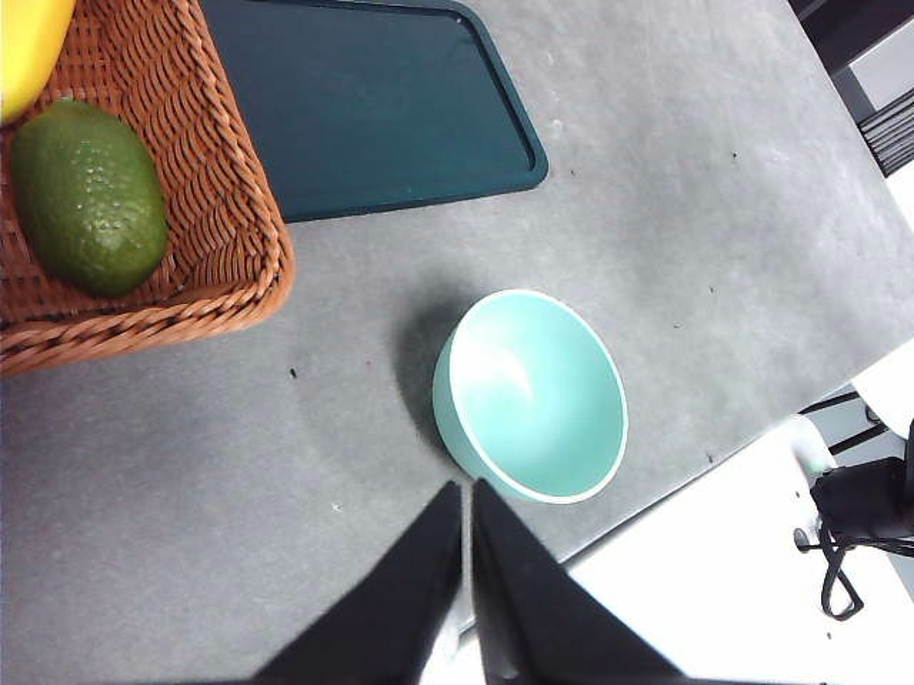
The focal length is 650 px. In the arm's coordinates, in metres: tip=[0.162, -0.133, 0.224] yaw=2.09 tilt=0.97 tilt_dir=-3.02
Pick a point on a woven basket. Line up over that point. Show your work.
Woven basket: at (216, 214)
Going straight down, the gripper lands at: (232, 615)
Offset right in the image ~ -0.047 m
Offset up in the image ~ 0.164 m
Image right, in the arm's axes = (cos(yaw), sin(yaw)) = (cos(2.09), sin(2.09)) = (-0.496, 0.868)
Image up, in the arm's axes = (-sin(yaw), cos(yaw)) = (-0.868, -0.496)
Move = offset right * image right + offset up * image up = -0.047 * (-0.496, 0.868) + 0.164 * (-0.868, -0.496) = (-0.119, -0.122) m
New position = tip + move = (0.162, -0.133) + (-0.119, -0.122) = (0.043, -0.255) m
Distance to move = sqrt((-0.119)**2 + (-0.122)**2) = 0.170 m
Lined up already (within 0.02 m)? 0.170 >= 0.02, so no
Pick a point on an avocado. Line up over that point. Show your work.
Avocado: at (90, 194)
Going straight down, the gripper lands at: (232, 615)
Offset right in the image ~ -0.093 m
Offset up in the image ~ 0.140 m
Image right, in the arm's axes = (cos(yaw), sin(yaw)) = (cos(2.09), sin(2.09)) = (-0.496, 0.868)
Image up, in the arm's axes = (-sin(yaw), cos(yaw)) = (-0.868, -0.496)
Move = offset right * image right + offset up * image up = -0.093 * (-0.496, 0.868) + 0.140 * (-0.868, -0.496) = (-0.075, -0.150) m
New position = tip + move = (0.162, -0.133) + (-0.075, -0.150) = (0.087, -0.283) m
Distance to move = sqrt((-0.075)**2 + (-0.150)**2) = 0.168 m
Lined up already (within 0.02 m)? 0.168 >= 0.02, so no
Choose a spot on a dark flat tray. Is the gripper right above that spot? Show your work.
Dark flat tray: at (364, 107)
Going straight down, the gripper lands at: (232, 615)
Offset right in the image ~ 0.028 m
Offset up in the image ~ 0.310 m
Image right, in the arm's axes = (cos(yaw), sin(yaw)) = (cos(2.09), sin(2.09)) = (-0.496, 0.868)
Image up, in the arm's axes = (-sin(yaw), cos(yaw)) = (-0.868, -0.496)
Move = offset right * image right + offset up * image up = 0.028 * (-0.496, 0.868) + 0.310 * (-0.868, -0.496) = (-0.283, -0.129) m
New position = tip + move = (0.162, -0.133) + (-0.283, -0.129) = (-0.121, -0.262) m
Distance to move = sqrt((-0.283)**2 + (-0.129)**2) = 0.311 m
Lined up (within 0.02 m)? 0.311 >= 0.02, so no
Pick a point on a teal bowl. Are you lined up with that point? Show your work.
Teal bowl: at (531, 396)
Going straight down, the gripper lands at: (232, 615)
Offset right in the image ~ 0.164 m
Offset up in the image ~ 0.140 m
Image right, in the arm's axes = (cos(yaw), sin(yaw)) = (cos(2.09), sin(2.09)) = (-0.496, 0.868)
Image up, in the arm's axes = (-sin(yaw), cos(yaw)) = (-0.868, -0.496)
Move = offset right * image right + offset up * image up = 0.164 * (-0.496, 0.868) + 0.140 * (-0.868, -0.496) = (-0.203, 0.073) m
New position = tip + move = (0.162, -0.133) + (-0.203, 0.073) = (-0.041, -0.060) m
Distance to move = sqrt((-0.203)**2 + 0.073**2) = 0.216 m
Lined up (within 0.02 m)? 0.216 >= 0.02, so no
